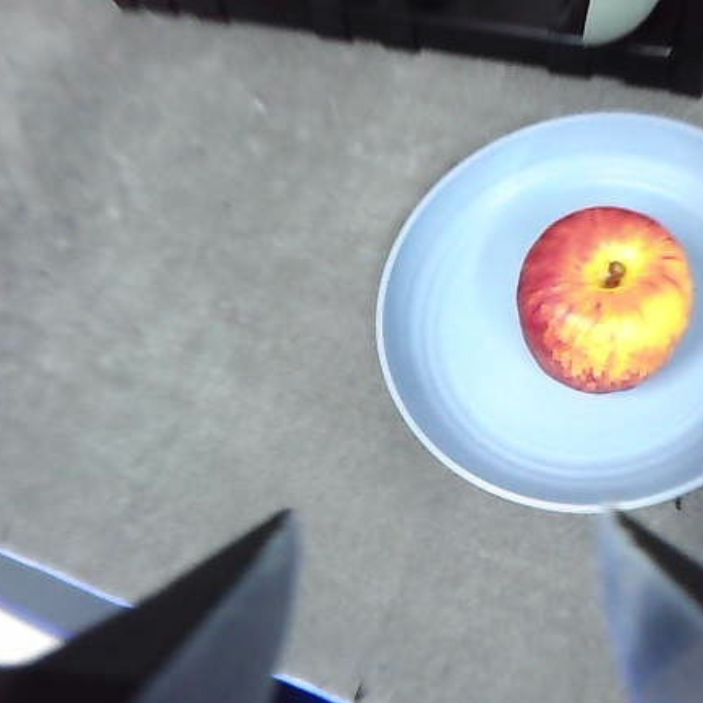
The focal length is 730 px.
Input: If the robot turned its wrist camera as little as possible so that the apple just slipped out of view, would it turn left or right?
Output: Left.
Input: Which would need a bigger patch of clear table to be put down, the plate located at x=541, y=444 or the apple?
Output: The plate.
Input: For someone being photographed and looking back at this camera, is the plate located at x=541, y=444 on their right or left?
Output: Left.
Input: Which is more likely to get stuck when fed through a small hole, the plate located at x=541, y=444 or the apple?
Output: The plate.
